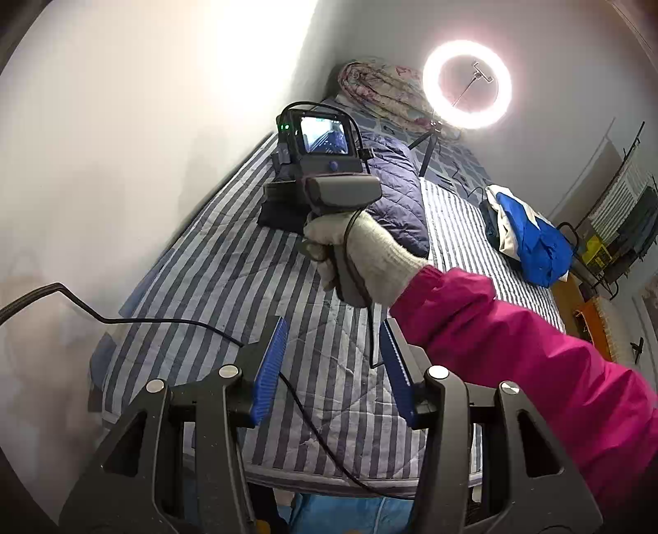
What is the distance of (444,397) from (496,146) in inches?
83.24

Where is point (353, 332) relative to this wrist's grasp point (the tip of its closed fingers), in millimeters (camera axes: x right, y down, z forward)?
(28, 54, 176)

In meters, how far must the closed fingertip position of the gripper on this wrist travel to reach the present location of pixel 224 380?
0.069

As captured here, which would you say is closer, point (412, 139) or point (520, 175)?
point (412, 139)

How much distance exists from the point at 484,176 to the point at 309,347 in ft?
4.536

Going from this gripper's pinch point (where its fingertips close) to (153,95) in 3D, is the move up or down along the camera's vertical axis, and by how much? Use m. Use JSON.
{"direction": "up", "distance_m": 0.205}

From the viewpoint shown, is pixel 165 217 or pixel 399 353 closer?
pixel 399 353

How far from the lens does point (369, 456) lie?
0.208m

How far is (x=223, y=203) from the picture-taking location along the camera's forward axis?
1.250 ft

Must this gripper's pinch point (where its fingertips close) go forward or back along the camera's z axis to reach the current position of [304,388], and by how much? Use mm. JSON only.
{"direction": "forward", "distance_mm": 112}

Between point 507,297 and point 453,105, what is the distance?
0.515 m

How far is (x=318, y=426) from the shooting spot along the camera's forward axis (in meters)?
0.220

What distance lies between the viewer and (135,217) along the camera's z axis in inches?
9.20

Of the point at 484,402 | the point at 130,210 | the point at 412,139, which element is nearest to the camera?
the point at 484,402

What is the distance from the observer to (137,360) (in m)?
0.198

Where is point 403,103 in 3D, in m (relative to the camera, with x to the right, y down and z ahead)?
(0.367, -0.798, 1.079)

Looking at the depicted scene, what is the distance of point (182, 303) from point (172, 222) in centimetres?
14.1

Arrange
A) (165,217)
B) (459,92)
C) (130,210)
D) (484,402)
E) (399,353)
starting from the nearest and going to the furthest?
1. (484,402)
2. (399,353)
3. (130,210)
4. (165,217)
5. (459,92)

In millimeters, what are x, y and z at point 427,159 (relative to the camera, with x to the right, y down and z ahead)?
(305, -319, 718)

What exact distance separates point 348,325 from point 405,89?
1.220 m

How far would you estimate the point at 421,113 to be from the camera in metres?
1.102

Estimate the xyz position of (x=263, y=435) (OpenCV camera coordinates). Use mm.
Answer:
(-65, 168, 196)

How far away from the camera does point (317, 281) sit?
33.7cm

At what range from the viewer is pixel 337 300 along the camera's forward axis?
328mm

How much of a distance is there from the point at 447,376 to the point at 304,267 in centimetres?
28.5

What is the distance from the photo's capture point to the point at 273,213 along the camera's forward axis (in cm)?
38.0

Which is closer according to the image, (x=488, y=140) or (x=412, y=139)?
(x=412, y=139)
